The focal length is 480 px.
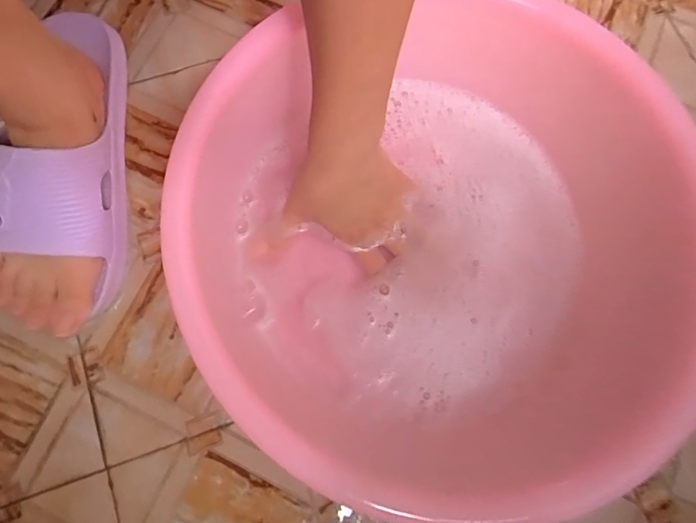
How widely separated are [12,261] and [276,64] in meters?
0.243

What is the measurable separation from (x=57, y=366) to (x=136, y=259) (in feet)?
0.323

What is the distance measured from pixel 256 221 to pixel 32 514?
0.857 ft

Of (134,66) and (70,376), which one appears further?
(134,66)

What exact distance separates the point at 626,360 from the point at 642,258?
70mm

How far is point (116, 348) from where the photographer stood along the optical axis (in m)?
0.363

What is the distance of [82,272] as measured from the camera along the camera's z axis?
1.101 ft

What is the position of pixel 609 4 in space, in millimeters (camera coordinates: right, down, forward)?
(249, -250, 466)

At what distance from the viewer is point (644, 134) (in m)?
0.338

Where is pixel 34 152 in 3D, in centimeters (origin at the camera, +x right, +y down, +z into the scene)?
(-21.6, -7.4, 29.7)

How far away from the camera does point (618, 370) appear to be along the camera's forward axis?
0.354 metres

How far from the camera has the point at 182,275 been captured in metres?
0.270

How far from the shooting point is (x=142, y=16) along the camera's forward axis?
404 mm

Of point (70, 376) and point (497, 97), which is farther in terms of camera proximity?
point (497, 97)

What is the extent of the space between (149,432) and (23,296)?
0.137 metres

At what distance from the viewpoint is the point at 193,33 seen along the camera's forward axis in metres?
0.412

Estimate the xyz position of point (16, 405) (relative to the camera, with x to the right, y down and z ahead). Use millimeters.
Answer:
(-250, 108, 345)

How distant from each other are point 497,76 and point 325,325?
9.50 inches

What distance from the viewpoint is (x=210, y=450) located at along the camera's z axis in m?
0.364

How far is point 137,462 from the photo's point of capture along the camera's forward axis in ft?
1.163
